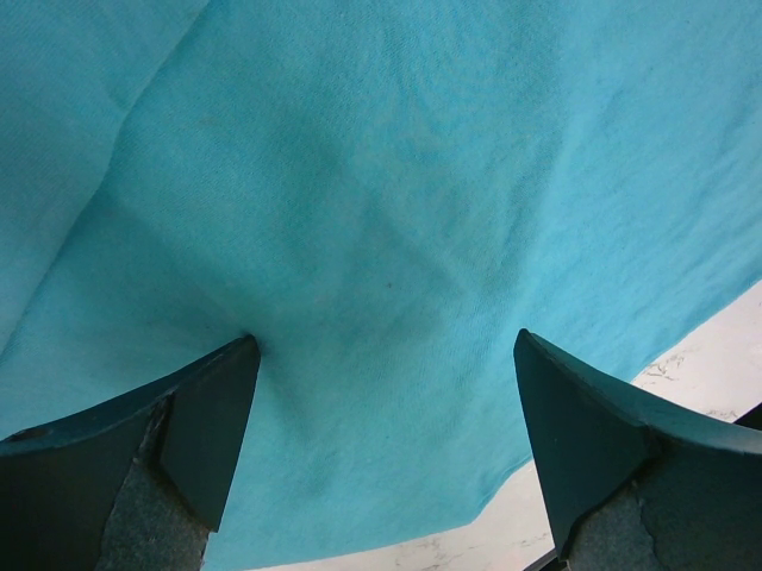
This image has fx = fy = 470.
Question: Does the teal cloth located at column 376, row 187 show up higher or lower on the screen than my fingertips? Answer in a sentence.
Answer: The teal cloth located at column 376, row 187 is higher in the image.

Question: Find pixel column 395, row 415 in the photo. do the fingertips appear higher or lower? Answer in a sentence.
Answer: The fingertips are higher in the photo.

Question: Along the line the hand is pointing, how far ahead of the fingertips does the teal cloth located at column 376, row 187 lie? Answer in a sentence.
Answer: Projected onto the approach axis, the distance from the fingertips to the teal cloth located at column 376, row 187 comes to 3 centimetres.

